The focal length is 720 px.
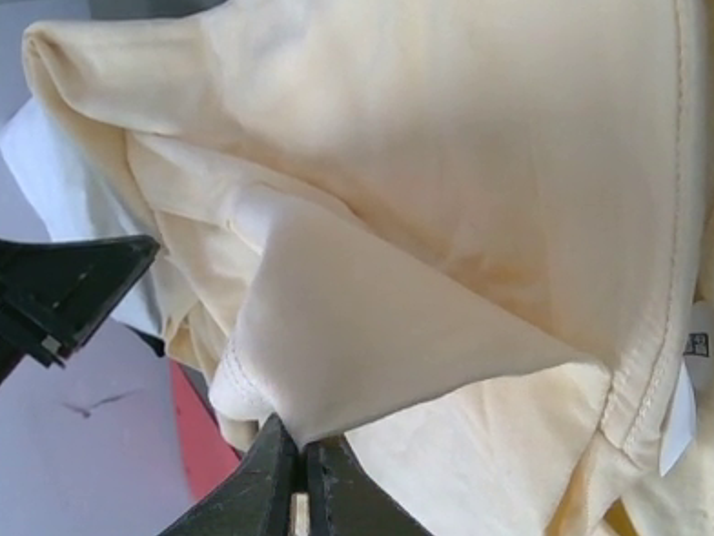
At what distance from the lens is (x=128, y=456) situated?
0.871 m

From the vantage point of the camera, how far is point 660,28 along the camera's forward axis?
14.5 centimetres

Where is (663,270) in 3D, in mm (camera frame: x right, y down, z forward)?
(65, 1, 155)

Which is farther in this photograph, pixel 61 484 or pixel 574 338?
pixel 61 484

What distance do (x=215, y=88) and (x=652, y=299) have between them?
0.844 ft

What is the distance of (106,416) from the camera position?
849 millimetres

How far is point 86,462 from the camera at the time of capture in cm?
84.8

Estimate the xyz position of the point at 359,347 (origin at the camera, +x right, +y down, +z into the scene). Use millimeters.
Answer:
(0, 17, 151)

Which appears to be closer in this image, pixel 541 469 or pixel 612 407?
pixel 612 407

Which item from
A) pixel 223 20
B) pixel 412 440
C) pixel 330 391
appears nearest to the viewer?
pixel 330 391

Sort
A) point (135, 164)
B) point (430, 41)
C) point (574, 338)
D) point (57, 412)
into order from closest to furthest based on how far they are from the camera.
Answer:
1. point (574, 338)
2. point (430, 41)
3. point (135, 164)
4. point (57, 412)

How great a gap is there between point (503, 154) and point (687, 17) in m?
0.067

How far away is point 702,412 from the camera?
0.159m

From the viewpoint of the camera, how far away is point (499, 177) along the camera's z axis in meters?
0.202

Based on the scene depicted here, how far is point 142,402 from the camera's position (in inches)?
34.11

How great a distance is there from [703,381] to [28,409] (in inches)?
31.80

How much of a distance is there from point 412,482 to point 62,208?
0.438 m

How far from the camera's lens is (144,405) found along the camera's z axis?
34.20 inches

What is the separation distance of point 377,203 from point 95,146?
237 millimetres

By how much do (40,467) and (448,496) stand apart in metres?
0.708

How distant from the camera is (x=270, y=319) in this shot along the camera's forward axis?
0.503 ft

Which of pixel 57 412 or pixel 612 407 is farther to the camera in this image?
pixel 57 412

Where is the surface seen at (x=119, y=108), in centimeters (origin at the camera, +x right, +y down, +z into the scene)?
(-13.0, -8.7, 39.1)
